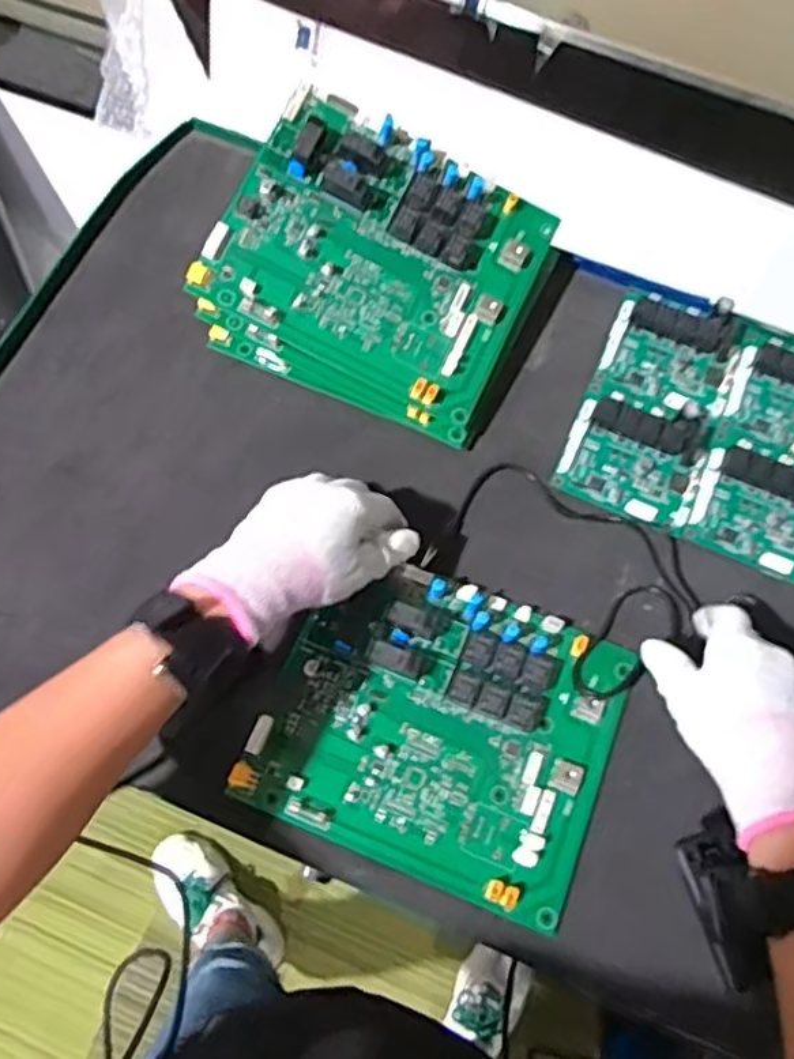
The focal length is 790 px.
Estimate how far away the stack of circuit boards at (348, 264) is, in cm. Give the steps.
Edge pixels: (228, 204), (516, 336)
Physical size: about 21.8 cm
Size in pixels = sqrt((516 - 228)^2 + (336 - 204)^2) = 317 px
Depth = focal length * physical size / size in pixels = 790 * 21.8 / 317 = 54.3 cm
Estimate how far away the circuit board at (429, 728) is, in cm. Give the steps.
Edge pixels: (282, 661), (596, 798)
Physical size: about 20.4 cm
Size in pixels = sqrt((596 - 282)^2 + (798 - 661)^2) = 343 px
Depth = focal length * physical size / size in pixels = 790 * 20.4 / 343 = 47.0 cm
